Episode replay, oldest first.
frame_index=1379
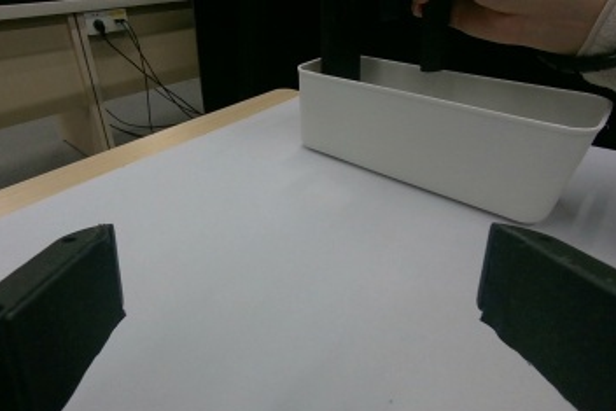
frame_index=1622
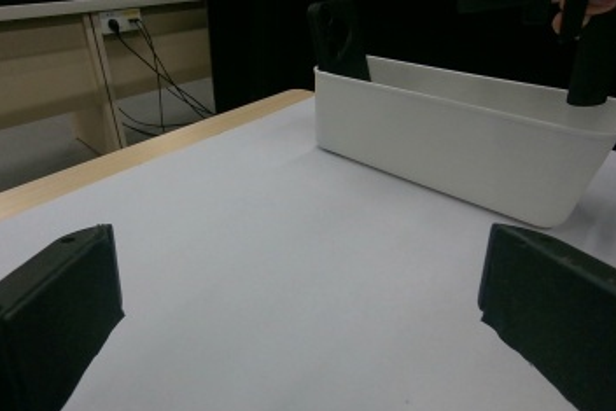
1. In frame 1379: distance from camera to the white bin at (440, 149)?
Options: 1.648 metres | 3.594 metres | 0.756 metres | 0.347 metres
0.347 metres
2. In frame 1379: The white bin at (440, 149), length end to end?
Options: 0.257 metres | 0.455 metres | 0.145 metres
0.257 metres
